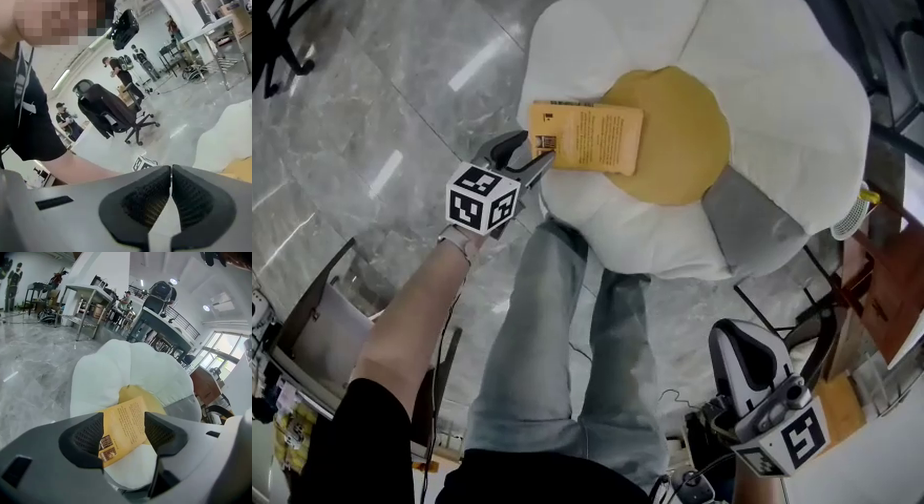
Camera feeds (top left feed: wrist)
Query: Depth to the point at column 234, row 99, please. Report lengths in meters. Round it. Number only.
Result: 0.8
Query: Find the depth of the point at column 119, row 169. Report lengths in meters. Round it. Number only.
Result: 1.7
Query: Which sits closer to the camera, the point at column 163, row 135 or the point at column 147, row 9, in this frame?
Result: point at column 163, row 135
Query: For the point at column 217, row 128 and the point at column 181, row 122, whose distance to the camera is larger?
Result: point at column 181, row 122
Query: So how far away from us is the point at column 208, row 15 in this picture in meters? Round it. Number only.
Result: 0.7
